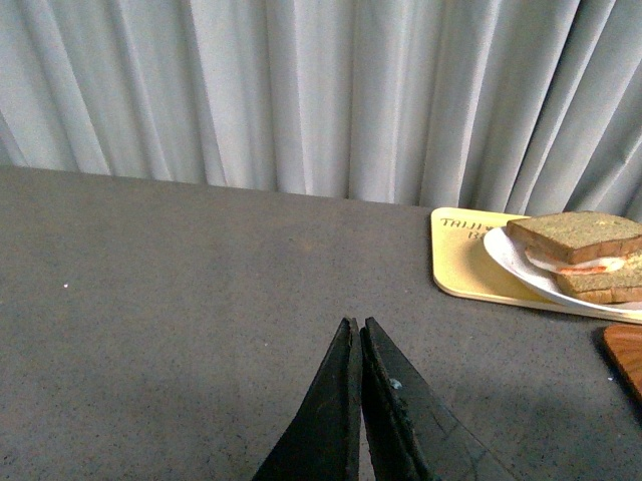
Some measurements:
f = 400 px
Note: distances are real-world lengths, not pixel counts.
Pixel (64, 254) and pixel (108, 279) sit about 10.7 centimetres from each other.
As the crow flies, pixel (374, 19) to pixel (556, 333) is 46.3 centimetres.
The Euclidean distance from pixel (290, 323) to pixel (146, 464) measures 19.1 centimetres.
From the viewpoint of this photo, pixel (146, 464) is 30.8 centimetres away.
